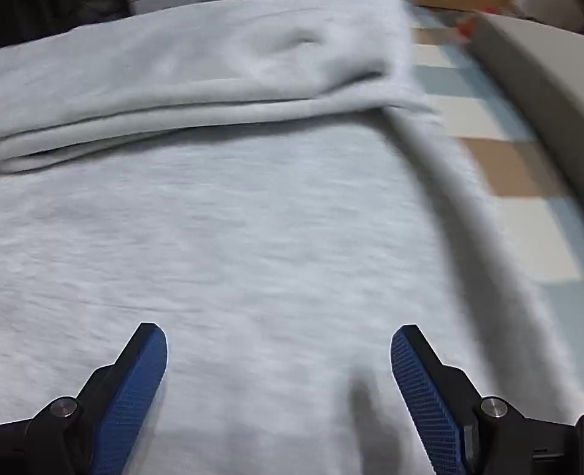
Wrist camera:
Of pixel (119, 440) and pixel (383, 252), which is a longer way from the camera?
pixel (383, 252)

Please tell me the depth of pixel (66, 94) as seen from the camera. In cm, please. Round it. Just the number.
23

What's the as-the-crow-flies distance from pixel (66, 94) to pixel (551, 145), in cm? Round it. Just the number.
37

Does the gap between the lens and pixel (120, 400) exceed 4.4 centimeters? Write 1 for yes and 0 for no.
1

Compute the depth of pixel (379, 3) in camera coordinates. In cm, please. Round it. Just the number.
33

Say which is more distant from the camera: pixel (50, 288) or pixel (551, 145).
pixel (551, 145)

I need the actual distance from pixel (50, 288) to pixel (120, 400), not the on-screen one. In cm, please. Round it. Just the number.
12

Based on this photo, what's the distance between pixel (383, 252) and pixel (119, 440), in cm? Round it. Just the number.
14

